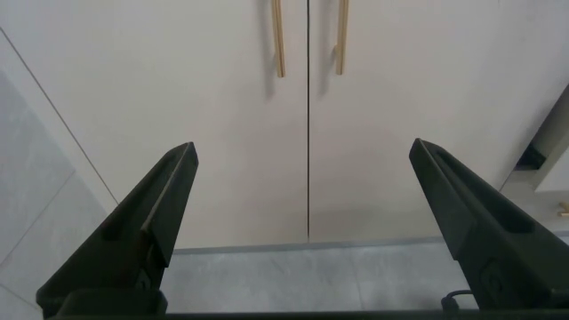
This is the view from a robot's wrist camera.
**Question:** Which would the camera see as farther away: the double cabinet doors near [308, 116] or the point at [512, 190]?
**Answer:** point at [512, 190]

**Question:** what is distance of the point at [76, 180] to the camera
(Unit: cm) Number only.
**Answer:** 54.1

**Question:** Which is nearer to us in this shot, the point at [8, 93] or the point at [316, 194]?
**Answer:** point at [8, 93]

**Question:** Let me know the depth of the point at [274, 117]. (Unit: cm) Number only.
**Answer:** 51.7

